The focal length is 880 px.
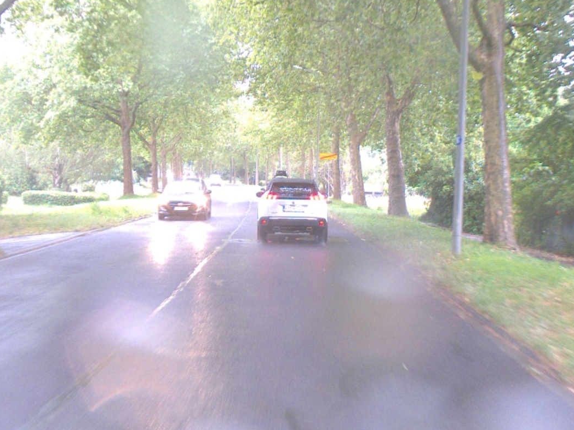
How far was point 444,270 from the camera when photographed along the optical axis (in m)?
14.0

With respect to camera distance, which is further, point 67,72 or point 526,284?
point 67,72

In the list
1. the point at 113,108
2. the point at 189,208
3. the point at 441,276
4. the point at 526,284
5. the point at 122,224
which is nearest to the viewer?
the point at 526,284

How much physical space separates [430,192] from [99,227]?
3481 centimetres

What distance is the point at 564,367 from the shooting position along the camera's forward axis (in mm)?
7154

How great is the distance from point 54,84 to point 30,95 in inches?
211

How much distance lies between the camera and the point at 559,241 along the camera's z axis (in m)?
34.3

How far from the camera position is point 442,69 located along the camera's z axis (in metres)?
28.5

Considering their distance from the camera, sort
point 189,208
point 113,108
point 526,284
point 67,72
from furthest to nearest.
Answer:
point 113,108 → point 67,72 → point 189,208 → point 526,284

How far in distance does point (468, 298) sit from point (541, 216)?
27.2m

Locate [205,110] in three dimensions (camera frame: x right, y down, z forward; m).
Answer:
(-6.66, -8.08, 71.98)

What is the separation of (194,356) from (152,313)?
8.33ft

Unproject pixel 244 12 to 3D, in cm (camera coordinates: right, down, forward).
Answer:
(-176, -805, 3665)

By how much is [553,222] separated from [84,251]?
70.9 feet

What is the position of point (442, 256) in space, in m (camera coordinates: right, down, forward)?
(2.91, 0.73, 16.43)

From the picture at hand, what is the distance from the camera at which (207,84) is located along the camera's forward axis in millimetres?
56340

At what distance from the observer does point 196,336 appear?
8824 mm

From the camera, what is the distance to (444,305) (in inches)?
430

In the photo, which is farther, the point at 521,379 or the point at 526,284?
the point at 526,284

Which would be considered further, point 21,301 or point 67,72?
point 67,72

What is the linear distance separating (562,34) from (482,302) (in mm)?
14507

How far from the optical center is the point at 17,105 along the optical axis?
167 feet

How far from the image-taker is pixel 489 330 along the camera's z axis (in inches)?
359
